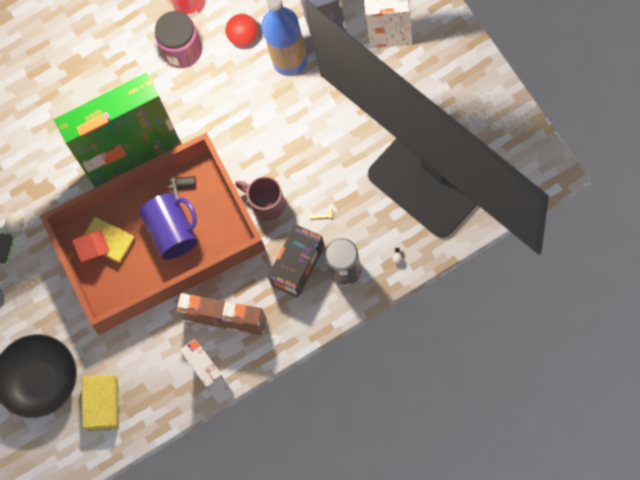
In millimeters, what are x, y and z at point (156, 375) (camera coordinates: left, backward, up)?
(328, -3475, -272)

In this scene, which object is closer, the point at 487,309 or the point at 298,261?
the point at 298,261

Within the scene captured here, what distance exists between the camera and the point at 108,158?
346.4cm

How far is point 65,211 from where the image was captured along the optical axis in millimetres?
3530

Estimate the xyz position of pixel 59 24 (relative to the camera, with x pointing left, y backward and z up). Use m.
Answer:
(0.559, -3.717, 0.463)

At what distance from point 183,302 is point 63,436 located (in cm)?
36.3

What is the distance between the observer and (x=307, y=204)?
3.551 m

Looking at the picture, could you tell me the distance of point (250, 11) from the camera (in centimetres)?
368.7

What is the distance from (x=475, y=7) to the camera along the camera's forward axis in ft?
14.727

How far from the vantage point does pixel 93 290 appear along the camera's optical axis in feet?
11.596

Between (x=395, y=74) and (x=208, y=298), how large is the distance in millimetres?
623

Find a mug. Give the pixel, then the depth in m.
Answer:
(264, 197), 3.559 m

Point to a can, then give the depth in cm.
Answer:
[343,261], 338.2 cm

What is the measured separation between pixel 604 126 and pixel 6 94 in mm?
1544

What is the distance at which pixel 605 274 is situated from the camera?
4255 mm

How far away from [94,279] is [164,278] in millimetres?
145

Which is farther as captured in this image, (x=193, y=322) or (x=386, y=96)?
(x=193, y=322)

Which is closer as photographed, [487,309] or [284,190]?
[284,190]

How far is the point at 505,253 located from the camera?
4292 mm
